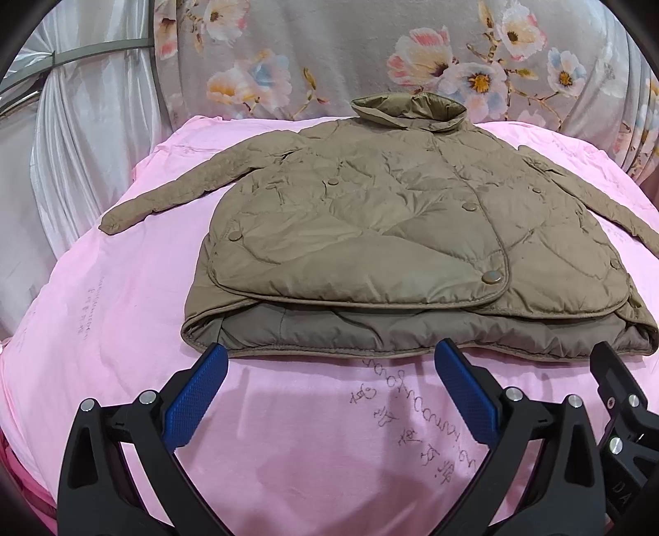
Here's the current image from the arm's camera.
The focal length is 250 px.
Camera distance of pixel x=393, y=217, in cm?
21.4 cm
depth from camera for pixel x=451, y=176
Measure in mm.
267 mm
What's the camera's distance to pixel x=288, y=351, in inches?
5.4 in
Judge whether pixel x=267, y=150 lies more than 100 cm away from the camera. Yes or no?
no
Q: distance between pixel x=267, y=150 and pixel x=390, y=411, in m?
0.434 m
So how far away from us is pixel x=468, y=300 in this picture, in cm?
12.2 cm
